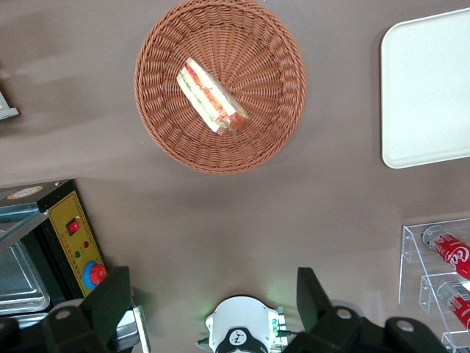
Input: how do i move the hand so it points straight at the round reddish-brown woven basket at 237,40, left/right and up/down
Measure in centimeters.
Output: The alignment correction needed for the round reddish-brown woven basket at 237,40 in the end effector's frame is 1.5 cm to the right and 23.6 cm up.
Input: Please tell me the depth of the round reddish-brown woven basket at 237,40 as seen from the camera. Measure in centimeters.
Output: Along the camera's viewing axis, the round reddish-brown woven basket at 237,40 is 48.9 cm out.
Input: In this image, is the sandwich at 221,112 less than 15 cm from the tips of the fingers? (Y/N)
Output: N
